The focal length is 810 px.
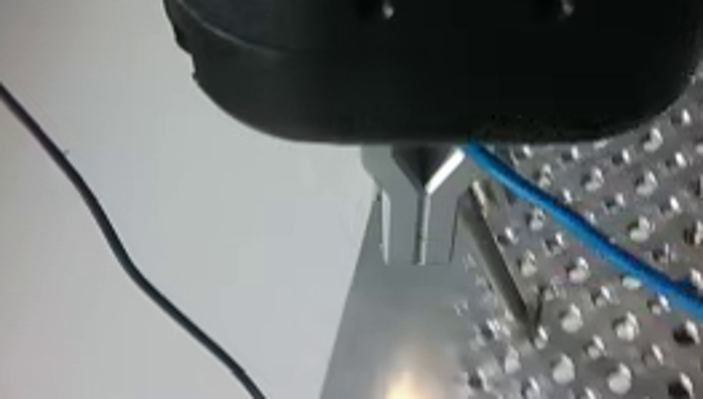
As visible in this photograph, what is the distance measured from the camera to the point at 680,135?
32.4cm

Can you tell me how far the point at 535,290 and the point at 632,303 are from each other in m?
0.036

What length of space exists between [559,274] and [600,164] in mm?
50

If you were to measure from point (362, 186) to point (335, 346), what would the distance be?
0.320 ft

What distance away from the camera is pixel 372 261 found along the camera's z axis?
345 mm

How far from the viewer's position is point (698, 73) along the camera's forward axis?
13.15 inches

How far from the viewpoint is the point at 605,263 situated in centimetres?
31.1

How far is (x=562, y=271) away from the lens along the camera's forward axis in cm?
31.5

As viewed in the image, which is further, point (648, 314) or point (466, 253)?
point (466, 253)

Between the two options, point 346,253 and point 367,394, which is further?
point 346,253

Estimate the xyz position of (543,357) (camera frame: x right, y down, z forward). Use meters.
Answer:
(0.072, 0.059, 0.303)

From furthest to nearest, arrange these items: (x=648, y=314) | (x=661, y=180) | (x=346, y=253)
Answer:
(x=346, y=253) > (x=661, y=180) > (x=648, y=314)

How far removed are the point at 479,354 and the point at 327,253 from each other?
11.4cm

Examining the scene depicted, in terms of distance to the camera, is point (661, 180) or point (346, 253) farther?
point (346, 253)

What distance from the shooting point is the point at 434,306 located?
1.074 feet

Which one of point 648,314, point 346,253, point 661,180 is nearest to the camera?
point 648,314

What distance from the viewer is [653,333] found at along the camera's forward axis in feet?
0.962

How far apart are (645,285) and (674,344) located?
2.4 cm

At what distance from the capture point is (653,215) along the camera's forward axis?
0.313 metres

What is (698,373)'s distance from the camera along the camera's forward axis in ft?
0.927

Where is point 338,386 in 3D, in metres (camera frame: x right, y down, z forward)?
(-0.005, 0.075, 0.326)

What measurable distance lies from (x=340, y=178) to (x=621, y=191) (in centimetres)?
14.3

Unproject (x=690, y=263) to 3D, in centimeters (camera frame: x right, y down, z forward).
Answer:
(12.6, 2.4, 30.0)
